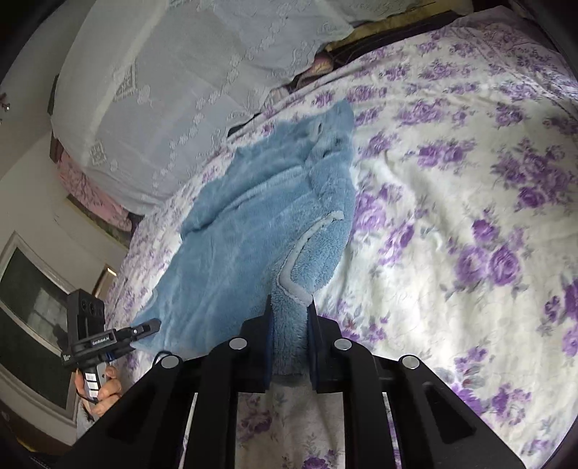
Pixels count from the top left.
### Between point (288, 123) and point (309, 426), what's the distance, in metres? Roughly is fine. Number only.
0.45

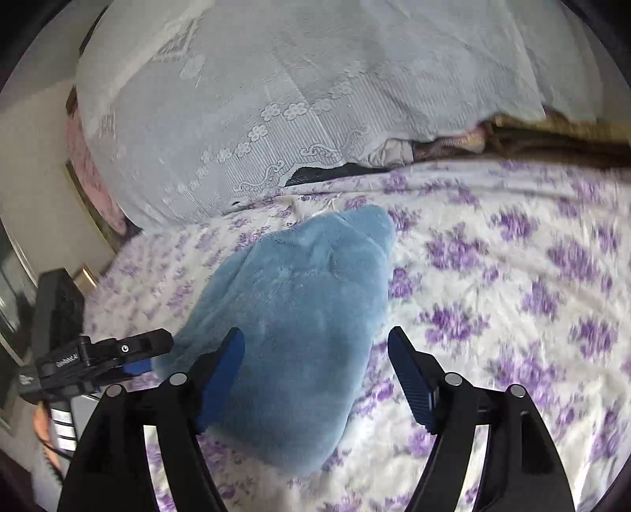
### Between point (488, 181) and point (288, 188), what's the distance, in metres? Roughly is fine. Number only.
0.36

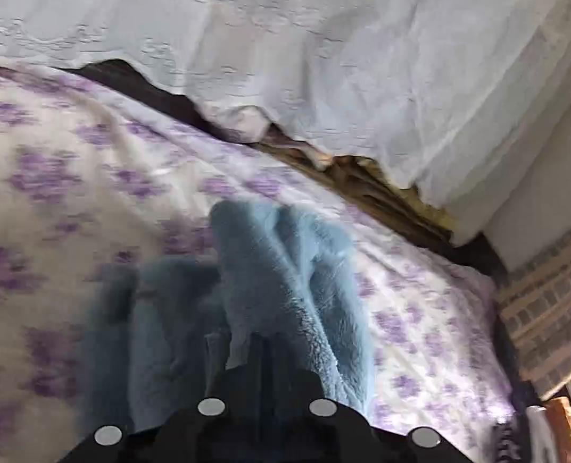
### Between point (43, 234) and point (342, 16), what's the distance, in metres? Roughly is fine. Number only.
0.45

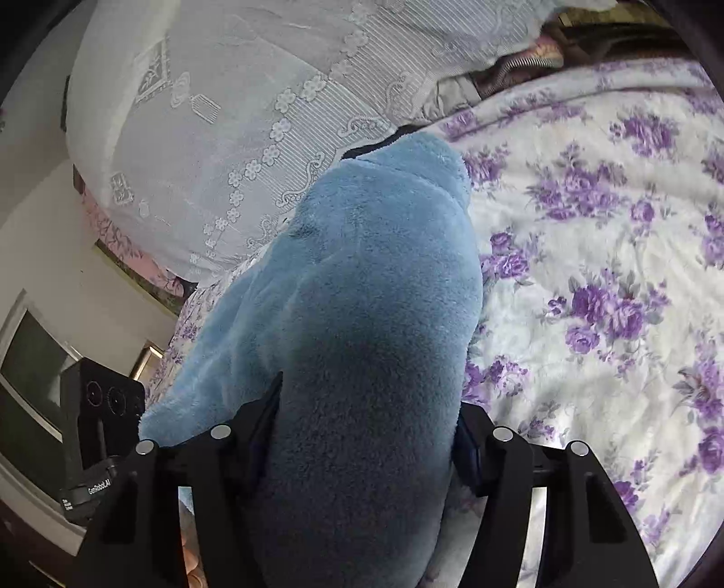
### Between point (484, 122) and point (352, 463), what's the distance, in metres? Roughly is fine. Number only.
0.28

